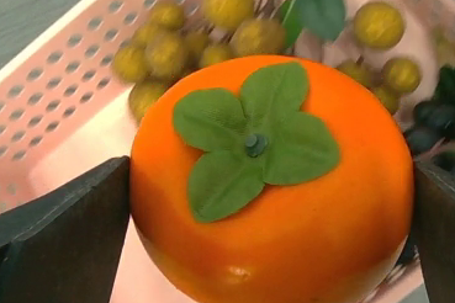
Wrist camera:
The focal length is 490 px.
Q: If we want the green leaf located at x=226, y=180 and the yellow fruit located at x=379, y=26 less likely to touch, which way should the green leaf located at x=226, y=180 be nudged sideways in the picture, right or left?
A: left
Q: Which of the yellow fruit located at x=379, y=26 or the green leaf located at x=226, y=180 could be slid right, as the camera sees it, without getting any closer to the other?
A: the yellow fruit
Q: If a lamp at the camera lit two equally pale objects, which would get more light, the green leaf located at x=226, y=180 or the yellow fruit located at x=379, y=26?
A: the green leaf
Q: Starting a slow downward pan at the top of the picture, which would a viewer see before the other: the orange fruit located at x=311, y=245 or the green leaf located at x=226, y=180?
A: the green leaf
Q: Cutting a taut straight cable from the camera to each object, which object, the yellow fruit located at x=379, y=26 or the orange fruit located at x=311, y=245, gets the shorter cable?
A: the orange fruit
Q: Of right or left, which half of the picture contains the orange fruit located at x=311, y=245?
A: right
